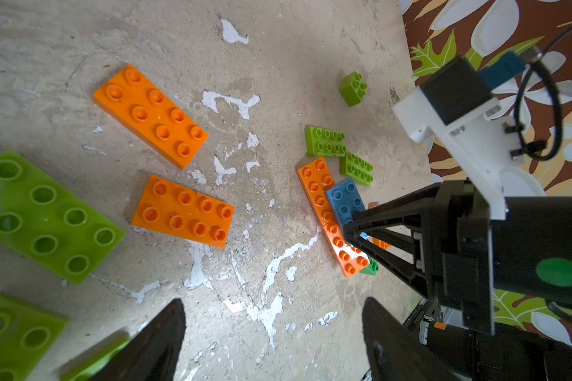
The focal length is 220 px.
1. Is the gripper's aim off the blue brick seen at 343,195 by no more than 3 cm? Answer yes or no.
No
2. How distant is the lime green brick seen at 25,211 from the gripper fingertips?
My estimate: 12.5 cm.
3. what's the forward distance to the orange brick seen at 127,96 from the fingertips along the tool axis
8.3 cm.
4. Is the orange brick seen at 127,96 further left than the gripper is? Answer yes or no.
Yes
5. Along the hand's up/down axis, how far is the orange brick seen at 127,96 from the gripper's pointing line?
Jog 7.5 cm up.
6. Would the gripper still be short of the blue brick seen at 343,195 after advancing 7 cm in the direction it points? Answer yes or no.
Yes
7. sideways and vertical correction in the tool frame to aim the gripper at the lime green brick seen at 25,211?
Move 11.8 cm left and 3.3 cm up.
